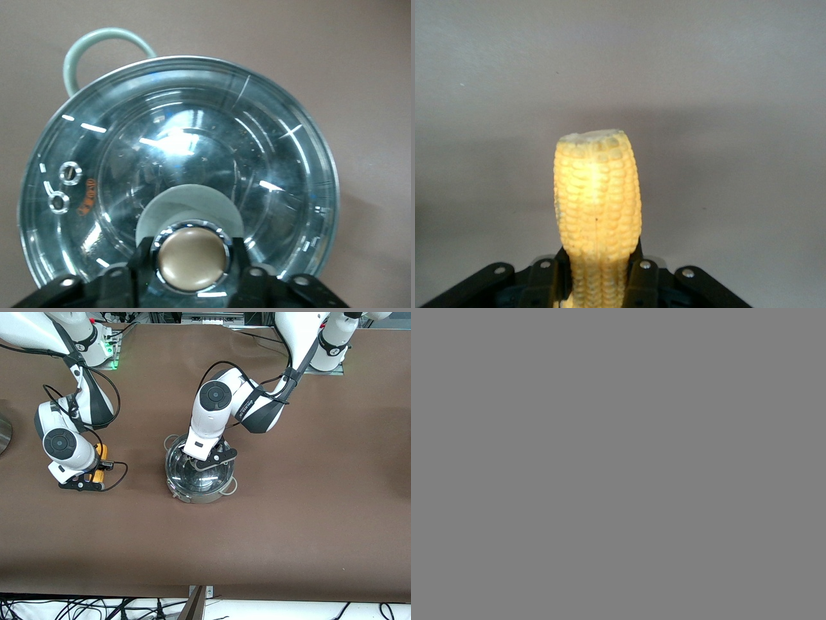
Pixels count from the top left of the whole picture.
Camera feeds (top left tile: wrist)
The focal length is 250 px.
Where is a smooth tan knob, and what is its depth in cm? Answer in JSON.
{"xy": [191, 258], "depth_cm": 13.5}
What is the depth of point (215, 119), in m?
0.198
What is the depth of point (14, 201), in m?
0.303
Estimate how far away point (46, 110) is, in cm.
29.3
